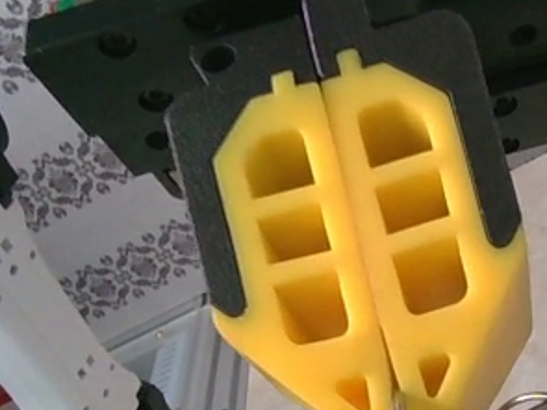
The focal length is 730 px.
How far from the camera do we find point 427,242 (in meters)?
0.110

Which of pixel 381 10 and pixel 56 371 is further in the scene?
pixel 56 371

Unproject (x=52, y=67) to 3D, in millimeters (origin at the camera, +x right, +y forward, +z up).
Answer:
(-39, 141, 25)

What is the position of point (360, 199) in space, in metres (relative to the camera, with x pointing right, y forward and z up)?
(0.014, 0.114, 0.001)

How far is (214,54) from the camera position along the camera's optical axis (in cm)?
13.8

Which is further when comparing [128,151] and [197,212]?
[128,151]

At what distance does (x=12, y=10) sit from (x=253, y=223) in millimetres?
679

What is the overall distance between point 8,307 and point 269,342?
13.97 inches

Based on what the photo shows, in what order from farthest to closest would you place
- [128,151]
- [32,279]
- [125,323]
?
[125,323] > [32,279] > [128,151]

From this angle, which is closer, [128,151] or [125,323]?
[128,151]

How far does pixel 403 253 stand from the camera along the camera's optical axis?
11.1 cm

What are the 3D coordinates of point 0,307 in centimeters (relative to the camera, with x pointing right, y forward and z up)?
(-15.0, 43.2, -5.8)

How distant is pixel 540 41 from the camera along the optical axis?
0.491ft

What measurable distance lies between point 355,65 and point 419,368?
0.050 meters

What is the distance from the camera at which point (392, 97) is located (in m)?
0.117

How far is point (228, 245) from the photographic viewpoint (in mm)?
119

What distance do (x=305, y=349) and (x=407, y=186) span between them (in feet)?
0.098

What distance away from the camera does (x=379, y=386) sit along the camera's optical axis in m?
0.109

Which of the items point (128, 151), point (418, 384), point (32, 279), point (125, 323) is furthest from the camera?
point (125, 323)

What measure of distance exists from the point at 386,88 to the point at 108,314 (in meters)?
0.838

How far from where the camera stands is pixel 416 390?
0.351ft

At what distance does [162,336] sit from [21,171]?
0.777 feet

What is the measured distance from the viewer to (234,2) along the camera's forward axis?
0.134 metres
